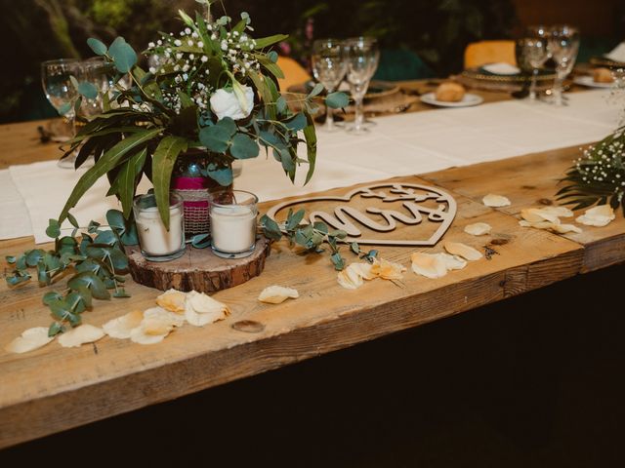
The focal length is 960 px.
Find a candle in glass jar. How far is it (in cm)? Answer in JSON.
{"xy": [157, 230], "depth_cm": 117.7}
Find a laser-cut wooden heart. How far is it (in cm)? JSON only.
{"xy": [382, 214], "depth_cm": 139.3}
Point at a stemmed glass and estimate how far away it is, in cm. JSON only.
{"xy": [61, 92], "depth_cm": 162.9}
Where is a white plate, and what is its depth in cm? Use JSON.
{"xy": [459, 103], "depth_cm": 203.9}
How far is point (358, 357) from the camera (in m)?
2.035
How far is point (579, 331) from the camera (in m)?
2.162
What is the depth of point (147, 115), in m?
1.188
